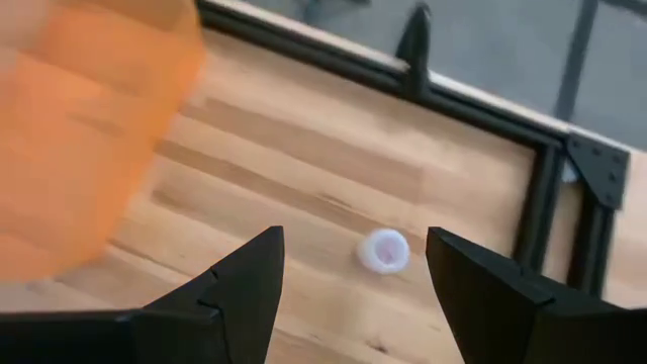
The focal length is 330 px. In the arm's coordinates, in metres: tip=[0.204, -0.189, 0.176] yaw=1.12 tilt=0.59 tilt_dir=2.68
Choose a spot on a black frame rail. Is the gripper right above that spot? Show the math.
Black frame rail: at (598, 160)
Going straight down, the gripper lands at: (339, 253)
Error right in the image ≈ 0.244 m
Error up in the image ≈ 0.086 m
Image right, in the arm's axes = (cos(yaw), sin(yaw)) = (cos(1.12), sin(1.12)) = (0.436, 0.900)
Image up, in the arm's axes = (-sin(yaw), cos(yaw)) = (-0.900, 0.436)
Move = error right × image right + error up × image up = 0.244 × (0.436, 0.900) + 0.086 × (-0.900, 0.436) = (0.029, 0.257) m
Goal = tip + move = (0.204, -0.189) + (0.029, 0.257) = (0.233, 0.068) m
Distance to move = √(0.029² + 0.257²) = 0.259 m
Lined up (within 0.02 m)? 0.259 ≥ 0.02, so no
